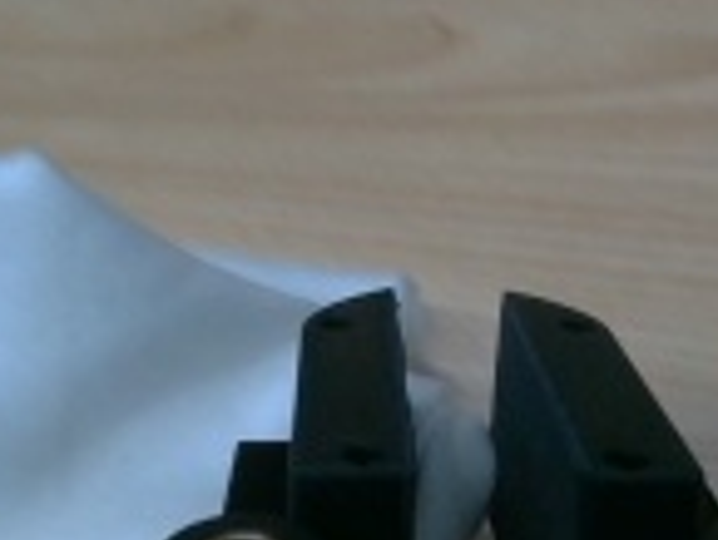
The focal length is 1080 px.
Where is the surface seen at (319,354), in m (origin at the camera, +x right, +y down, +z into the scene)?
(-0.003, 0.007, 0.088)

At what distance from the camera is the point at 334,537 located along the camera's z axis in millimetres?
72

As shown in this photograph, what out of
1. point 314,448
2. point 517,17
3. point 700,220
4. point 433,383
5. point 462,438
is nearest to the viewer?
point 314,448

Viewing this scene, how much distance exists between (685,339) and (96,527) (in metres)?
0.082

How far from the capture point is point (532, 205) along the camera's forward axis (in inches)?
6.55

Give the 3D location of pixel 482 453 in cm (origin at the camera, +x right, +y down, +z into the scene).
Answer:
(1.3, 2.0, 11.6)

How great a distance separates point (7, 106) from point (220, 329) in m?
0.084

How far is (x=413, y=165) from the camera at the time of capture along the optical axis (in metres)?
0.177

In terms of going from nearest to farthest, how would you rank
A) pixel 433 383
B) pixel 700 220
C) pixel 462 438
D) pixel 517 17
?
pixel 462 438 < pixel 433 383 < pixel 700 220 < pixel 517 17

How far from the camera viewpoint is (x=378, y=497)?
0.071 meters

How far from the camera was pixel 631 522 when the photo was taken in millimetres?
71

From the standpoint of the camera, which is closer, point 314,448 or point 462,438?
point 314,448

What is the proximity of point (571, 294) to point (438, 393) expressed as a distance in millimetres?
33

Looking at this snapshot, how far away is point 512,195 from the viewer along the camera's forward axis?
0.168 metres

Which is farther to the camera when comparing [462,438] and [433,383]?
[433,383]

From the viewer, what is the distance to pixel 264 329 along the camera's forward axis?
0.156 meters

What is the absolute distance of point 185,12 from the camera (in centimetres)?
21.7

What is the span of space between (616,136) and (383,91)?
4.2 centimetres

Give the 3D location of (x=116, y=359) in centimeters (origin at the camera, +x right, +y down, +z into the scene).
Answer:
(-3.4, 1.3, 15.1)

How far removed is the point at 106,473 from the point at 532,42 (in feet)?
0.340

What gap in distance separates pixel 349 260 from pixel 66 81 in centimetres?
7.9

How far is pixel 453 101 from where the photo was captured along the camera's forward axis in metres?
0.185
